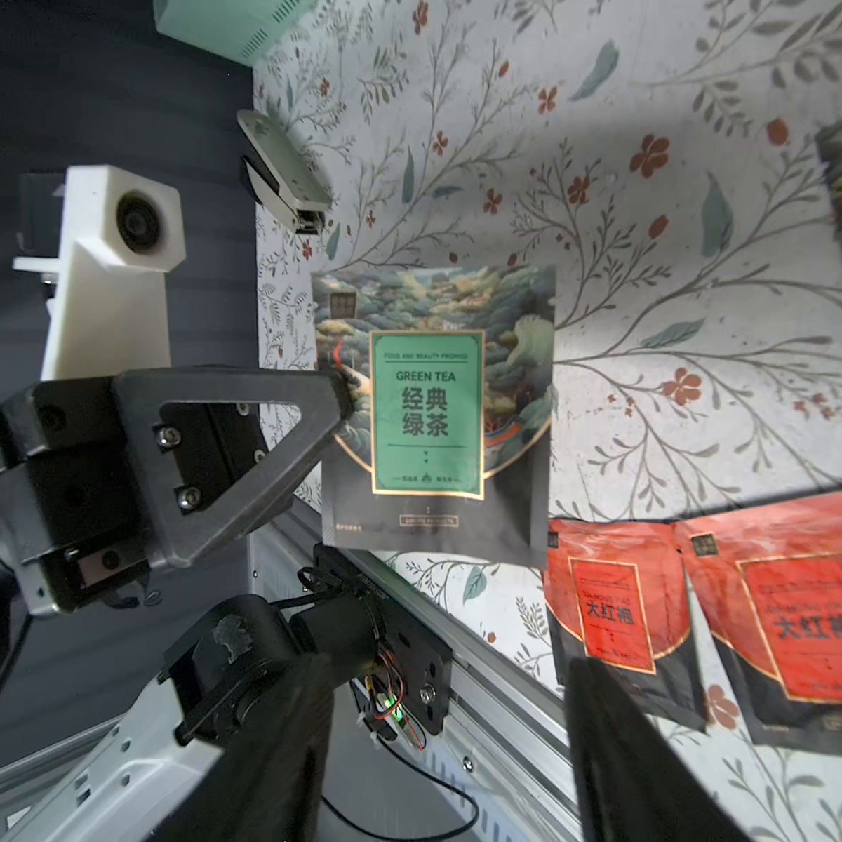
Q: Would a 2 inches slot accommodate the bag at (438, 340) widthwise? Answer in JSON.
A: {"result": false}
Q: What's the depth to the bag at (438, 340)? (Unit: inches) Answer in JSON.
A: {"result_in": 5.7}
